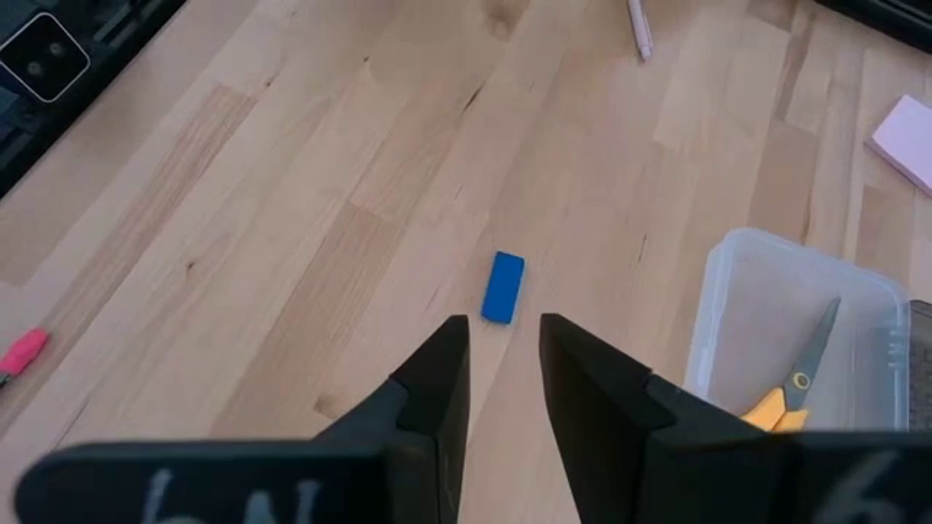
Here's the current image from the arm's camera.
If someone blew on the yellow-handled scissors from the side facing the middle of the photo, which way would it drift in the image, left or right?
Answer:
Right.
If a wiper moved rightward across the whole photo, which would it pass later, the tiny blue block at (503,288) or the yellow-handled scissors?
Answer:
The yellow-handled scissors.
